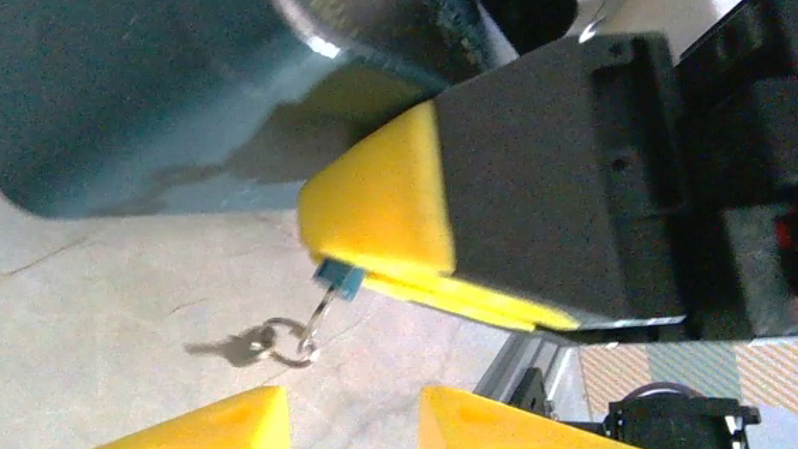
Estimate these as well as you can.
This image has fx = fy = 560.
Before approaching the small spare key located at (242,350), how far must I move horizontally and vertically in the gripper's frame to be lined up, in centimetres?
left 3.8 centimetres, down 5.9 centimetres
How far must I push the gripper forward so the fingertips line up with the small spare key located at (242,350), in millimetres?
85 millimetres
